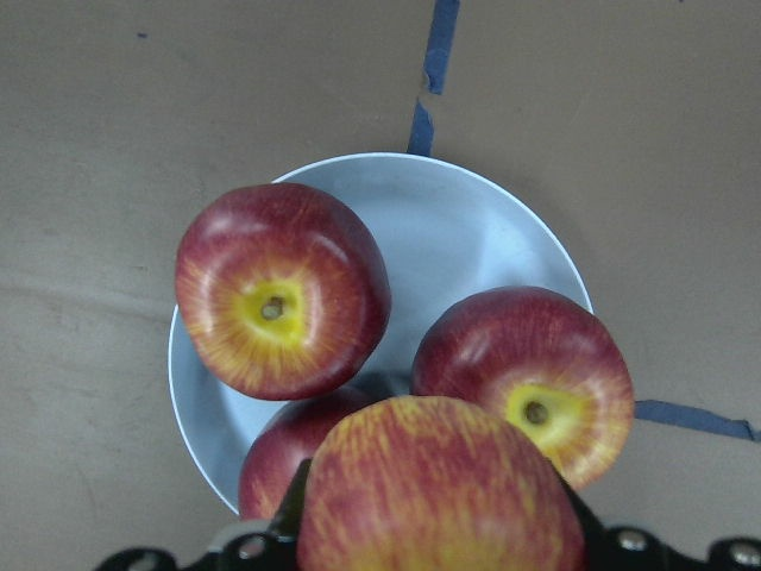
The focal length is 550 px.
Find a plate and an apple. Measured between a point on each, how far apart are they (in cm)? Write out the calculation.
Plate: pixel (456, 237), depth ≈ 23.6 cm
Apple: pixel (283, 292), depth ≈ 17.9 cm
Difference across the image ≈ 6.7 cm
Depth difference = 23.6 - 17.9 = 5.7 cm
Distance = √(difference across the image² + depth difference²) = √(6.7² + 5.7²) = 8.8 cm
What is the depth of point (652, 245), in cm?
23.8
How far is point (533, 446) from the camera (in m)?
0.119
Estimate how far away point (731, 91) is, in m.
0.227
